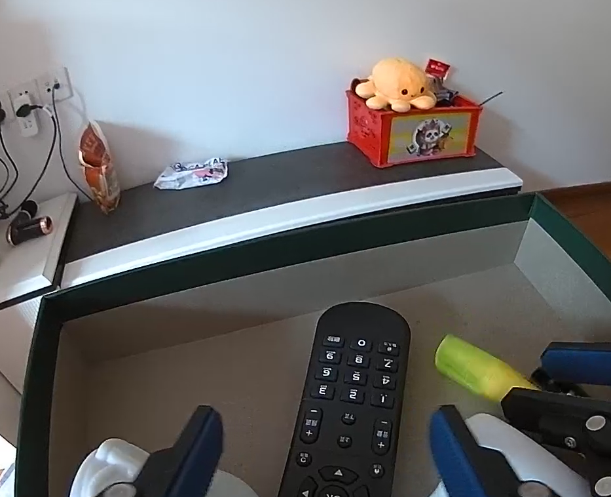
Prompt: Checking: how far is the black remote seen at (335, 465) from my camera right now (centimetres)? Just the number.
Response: 13.7

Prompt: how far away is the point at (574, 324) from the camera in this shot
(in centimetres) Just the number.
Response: 19.4

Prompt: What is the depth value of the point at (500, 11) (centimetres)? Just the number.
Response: 106.0

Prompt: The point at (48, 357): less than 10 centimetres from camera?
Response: no

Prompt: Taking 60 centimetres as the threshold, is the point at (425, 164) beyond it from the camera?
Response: yes

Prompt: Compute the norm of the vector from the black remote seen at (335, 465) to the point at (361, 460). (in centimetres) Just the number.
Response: 1.1

